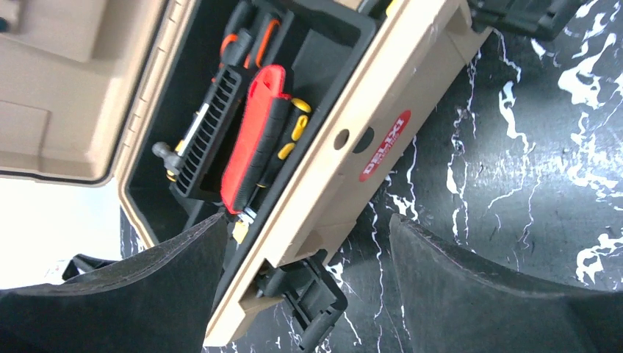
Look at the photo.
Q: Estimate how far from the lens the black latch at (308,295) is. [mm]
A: Approx. 264 mm.
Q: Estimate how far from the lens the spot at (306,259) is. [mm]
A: Approx. 265 mm.
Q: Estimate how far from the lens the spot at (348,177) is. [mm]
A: Approx. 277 mm.
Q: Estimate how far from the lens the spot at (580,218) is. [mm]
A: Approx. 261 mm.
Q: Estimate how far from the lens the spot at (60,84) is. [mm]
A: Approx. 326 mm.
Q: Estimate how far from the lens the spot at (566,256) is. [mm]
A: Approx. 265 mm.
